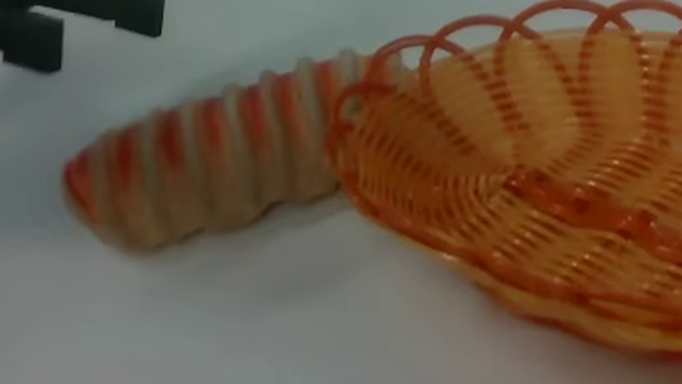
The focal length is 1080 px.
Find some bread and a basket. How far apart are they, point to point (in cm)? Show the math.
Bread: pixel (214, 169), depth ≈ 41.6 cm
Basket: pixel (621, 176), depth ≈ 37.0 cm
Offset in the image plane ≈ 14.4 cm
Depth offset = 41.6 − 37.0 = 4.6 cm
Distance = √(offset in the image plane² + depth offset²) = √(14.4² + 4.6²) = 15.1 cm
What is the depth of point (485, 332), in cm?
34.7
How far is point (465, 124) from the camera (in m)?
0.405
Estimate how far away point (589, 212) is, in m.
0.359
